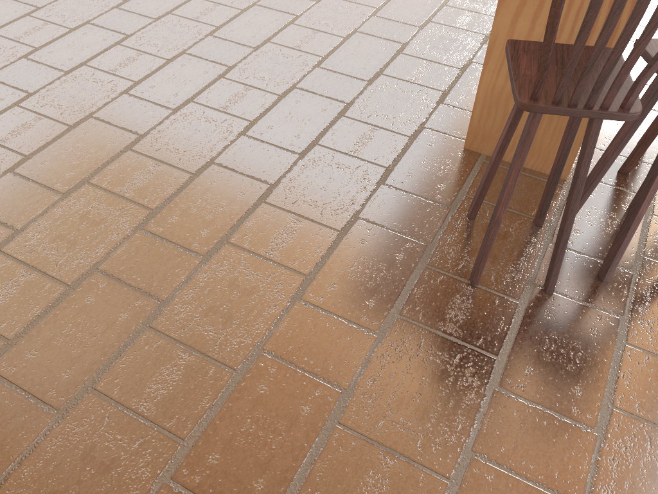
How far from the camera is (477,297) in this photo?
2.32 metres

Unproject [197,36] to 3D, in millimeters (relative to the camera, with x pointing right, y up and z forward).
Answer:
(-873, 1394, 3787)

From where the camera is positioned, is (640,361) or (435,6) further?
(435,6)

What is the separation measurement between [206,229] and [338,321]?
0.77m

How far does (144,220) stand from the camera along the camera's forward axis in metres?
2.59

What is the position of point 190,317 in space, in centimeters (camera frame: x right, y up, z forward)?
(-54, -27, 223)

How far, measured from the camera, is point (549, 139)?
2743mm

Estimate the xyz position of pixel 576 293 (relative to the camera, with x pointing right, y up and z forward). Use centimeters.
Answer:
(102, -19, 234)

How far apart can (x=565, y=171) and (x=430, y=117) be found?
0.80m

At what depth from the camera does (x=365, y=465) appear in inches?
72.4

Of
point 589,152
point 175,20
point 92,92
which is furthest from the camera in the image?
point 175,20

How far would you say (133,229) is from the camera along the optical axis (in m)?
2.55

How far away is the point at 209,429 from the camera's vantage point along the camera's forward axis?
6.27ft

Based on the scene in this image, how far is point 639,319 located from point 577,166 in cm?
72

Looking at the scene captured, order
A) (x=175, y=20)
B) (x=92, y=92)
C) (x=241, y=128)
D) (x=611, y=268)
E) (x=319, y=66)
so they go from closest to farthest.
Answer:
(x=611, y=268)
(x=241, y=128)
(x=92, y=92)
(x=319, y=66)
(x=175, y=20)

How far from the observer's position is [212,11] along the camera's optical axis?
4.05m

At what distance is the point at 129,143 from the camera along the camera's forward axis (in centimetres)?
298

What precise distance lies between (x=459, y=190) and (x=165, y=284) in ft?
4.72

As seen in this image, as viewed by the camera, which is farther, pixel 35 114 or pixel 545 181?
pixel 35 114

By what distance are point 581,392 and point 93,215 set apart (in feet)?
7.08

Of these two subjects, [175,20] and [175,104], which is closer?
[175,104]

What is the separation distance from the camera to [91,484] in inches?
70.1

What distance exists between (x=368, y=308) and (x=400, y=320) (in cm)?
13
